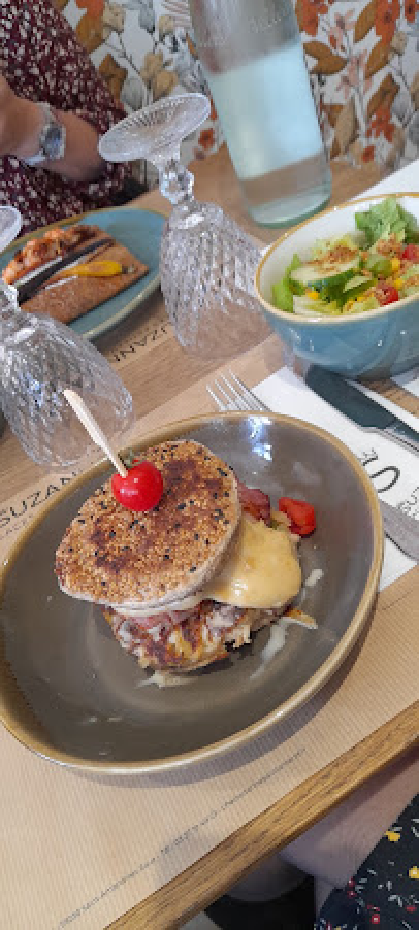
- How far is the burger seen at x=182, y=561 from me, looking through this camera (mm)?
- Around 556 millimetres
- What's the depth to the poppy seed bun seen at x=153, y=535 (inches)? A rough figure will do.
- Around 23 inches
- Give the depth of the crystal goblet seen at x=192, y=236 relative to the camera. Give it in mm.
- Around 781 millimetres
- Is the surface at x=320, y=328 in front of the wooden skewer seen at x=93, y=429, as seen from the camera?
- No
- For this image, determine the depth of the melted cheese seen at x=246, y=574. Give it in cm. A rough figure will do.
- Around 57 centimetres
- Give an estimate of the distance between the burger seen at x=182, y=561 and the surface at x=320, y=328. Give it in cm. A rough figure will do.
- Around 17 centimetres
